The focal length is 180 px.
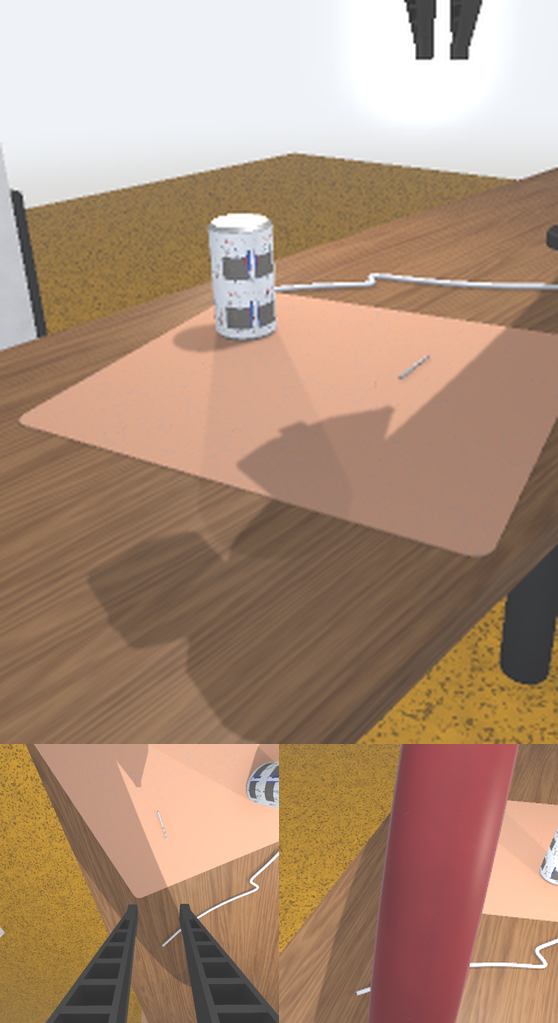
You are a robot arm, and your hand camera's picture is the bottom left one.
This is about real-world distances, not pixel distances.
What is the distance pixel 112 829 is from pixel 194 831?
0.561 feet

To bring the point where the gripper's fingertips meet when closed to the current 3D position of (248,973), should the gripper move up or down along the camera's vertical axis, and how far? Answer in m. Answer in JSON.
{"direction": "down", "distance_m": 0.283}

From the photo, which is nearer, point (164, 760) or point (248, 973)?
point (164, 760)

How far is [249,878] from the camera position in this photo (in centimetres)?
41.0

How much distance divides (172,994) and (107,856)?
581mm

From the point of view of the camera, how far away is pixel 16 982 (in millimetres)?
2180

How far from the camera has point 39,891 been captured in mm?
1501

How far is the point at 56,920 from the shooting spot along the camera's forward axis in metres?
1.646

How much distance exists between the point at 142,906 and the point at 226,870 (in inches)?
8.92

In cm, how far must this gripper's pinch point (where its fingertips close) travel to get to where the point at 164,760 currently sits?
29.9

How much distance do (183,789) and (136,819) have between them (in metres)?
0.107

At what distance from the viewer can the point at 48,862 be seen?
135.9 centimetres

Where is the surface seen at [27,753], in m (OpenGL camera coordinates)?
(-0.609, 0.713, -1.033)

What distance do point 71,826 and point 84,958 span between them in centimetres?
178.1

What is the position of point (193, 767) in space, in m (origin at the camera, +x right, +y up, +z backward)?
(0.097, 0.207, -0.313)

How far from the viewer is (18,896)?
1.542 metres

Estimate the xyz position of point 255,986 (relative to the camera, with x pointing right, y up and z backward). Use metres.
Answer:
(0.417, -0.368, -0.614)

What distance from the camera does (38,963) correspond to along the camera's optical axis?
1971 mm

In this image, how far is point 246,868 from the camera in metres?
0.399

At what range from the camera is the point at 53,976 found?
2.074 metres

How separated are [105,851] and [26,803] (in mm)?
1067
